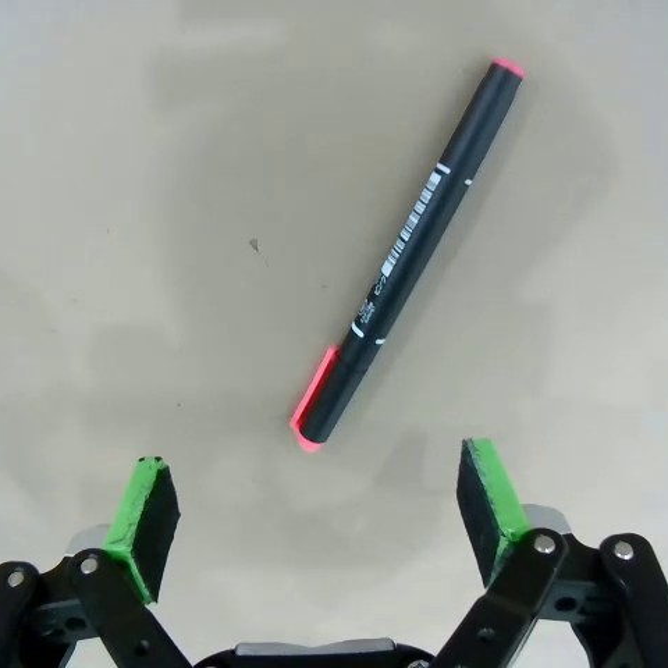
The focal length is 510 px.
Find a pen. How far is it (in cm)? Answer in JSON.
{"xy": [345, 362], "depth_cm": 15.0}
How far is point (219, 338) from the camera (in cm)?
15.4
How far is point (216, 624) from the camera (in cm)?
24.7
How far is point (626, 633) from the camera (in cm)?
6.6
